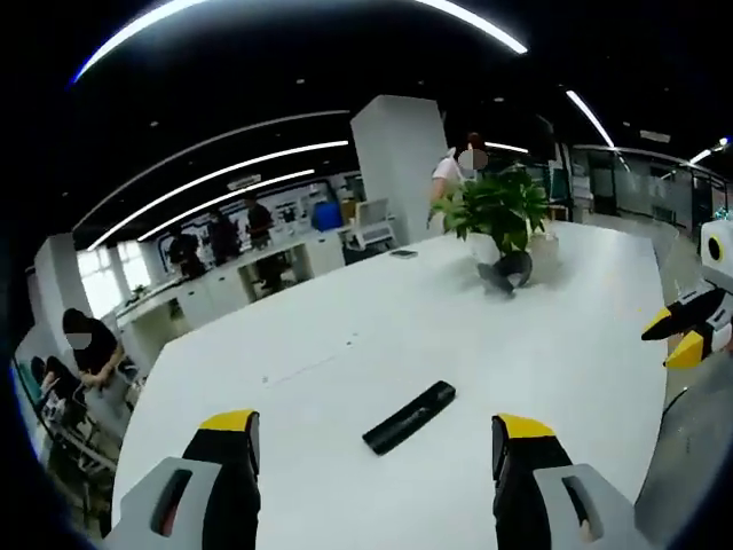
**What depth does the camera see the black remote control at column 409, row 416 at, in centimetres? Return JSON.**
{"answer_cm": 30.1}

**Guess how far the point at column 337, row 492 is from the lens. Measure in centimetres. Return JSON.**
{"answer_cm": 21.8}

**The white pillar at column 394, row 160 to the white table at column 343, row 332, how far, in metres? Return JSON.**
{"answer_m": 2.389}

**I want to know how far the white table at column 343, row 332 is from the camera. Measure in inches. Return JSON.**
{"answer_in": 22.5}

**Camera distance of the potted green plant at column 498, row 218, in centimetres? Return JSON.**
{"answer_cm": 56.2}

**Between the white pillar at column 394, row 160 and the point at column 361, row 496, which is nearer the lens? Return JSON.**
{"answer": "point at column 361, row 496"}

